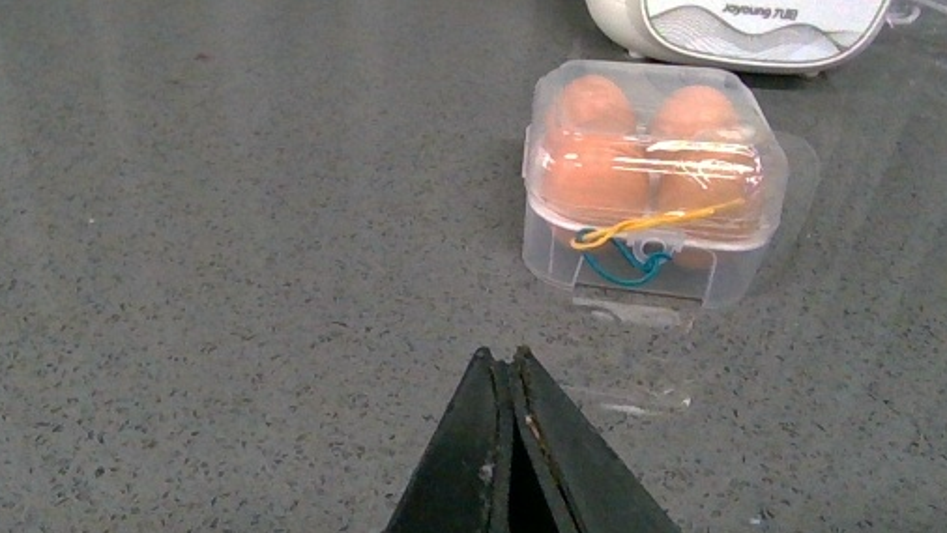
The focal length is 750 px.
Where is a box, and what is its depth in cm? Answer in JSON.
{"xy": [655, 165], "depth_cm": 28.7}
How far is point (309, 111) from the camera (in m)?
0.445
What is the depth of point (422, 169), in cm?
39.0
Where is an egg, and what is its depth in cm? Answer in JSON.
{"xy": [697, 113], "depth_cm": 32.3}
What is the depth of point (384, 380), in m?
0.260
